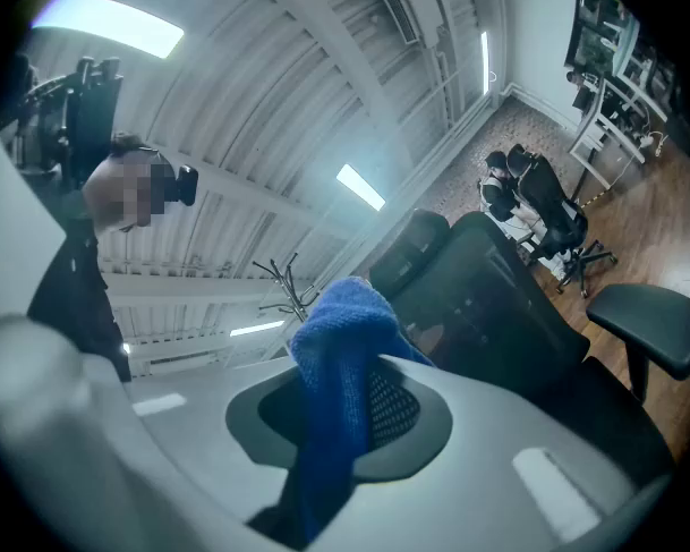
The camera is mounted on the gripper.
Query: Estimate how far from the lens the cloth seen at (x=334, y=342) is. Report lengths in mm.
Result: 89 millimetres
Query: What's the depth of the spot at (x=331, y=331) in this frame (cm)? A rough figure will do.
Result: 9 centimetres
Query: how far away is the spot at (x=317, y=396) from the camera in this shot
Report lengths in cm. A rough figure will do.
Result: 8 centimetres
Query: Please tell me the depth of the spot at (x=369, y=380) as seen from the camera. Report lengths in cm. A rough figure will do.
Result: 9 centimetres
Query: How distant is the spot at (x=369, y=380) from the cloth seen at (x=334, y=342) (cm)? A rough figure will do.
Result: 3 centimetres
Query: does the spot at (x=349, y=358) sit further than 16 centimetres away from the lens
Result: no
